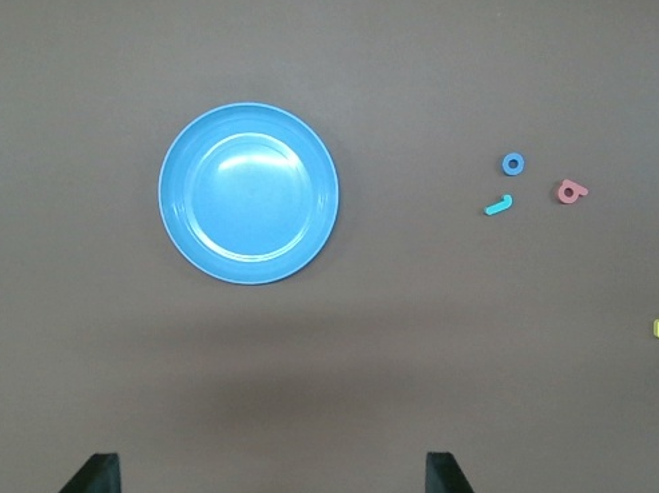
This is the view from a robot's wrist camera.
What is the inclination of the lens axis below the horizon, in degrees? Roughly 83 degrees.
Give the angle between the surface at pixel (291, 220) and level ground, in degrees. Roughly 2 degrees.
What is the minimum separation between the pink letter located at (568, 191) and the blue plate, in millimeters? Roughly 255 mm.
